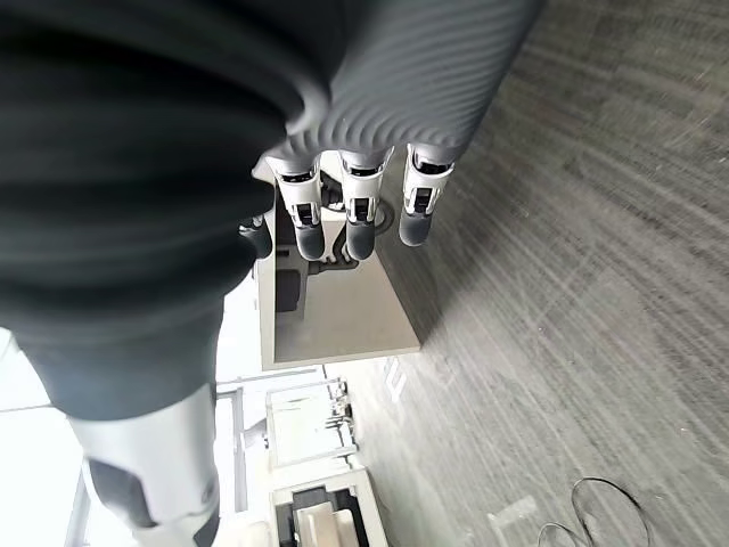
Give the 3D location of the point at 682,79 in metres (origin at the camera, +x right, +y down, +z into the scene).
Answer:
(0.500, -0.315, 0.525)

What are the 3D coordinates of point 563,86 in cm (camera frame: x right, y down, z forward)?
(43.1, -40.7, 71.5)

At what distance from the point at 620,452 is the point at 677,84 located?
0.660 metres

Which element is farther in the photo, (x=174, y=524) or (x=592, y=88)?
(x=592, y=88)

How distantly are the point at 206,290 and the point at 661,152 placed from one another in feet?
2.518

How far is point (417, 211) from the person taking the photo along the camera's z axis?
0.539 ft

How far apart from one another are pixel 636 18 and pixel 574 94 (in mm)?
143

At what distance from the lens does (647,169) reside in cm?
59.7

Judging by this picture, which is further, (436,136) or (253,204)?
(436,136)

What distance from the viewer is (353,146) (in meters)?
0.093

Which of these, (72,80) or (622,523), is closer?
(72,80)

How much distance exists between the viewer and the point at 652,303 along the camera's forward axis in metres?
0.622

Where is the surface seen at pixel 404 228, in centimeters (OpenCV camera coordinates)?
(2.9, -3.1, 17.8)

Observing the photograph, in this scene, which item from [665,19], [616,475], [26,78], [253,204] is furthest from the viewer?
[616,475]

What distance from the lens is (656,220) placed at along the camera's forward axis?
1.955 ft

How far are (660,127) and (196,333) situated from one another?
775 millimetres

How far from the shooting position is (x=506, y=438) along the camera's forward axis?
1.052 metres

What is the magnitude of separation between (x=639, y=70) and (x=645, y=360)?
494mm

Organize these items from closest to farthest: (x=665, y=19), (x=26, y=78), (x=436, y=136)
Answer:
(x=26, y=78) → (x=436, y=136) → (x=665, y=19)

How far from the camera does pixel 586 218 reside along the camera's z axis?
2.337 ft

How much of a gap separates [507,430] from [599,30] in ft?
3.137

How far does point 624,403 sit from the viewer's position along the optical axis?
69.2 cm

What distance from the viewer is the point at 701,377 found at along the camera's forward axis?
0.563m
